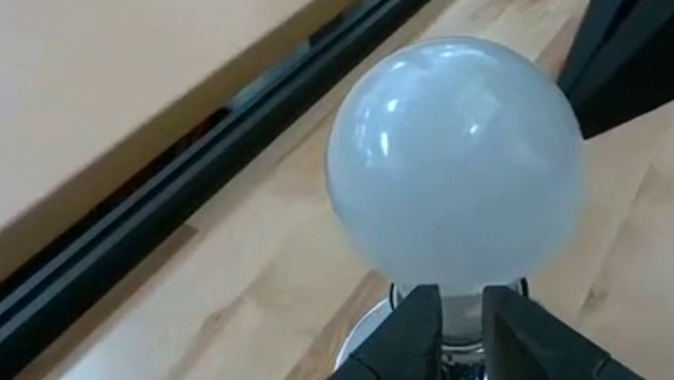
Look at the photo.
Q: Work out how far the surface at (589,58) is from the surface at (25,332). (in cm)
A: 25.1
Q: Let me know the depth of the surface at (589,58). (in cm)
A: 12.7
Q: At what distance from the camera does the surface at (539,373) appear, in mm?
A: 68
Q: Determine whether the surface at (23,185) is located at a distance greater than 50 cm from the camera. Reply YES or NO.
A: NO
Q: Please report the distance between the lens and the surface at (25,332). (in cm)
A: 25.9
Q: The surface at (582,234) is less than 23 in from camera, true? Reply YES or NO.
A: YES
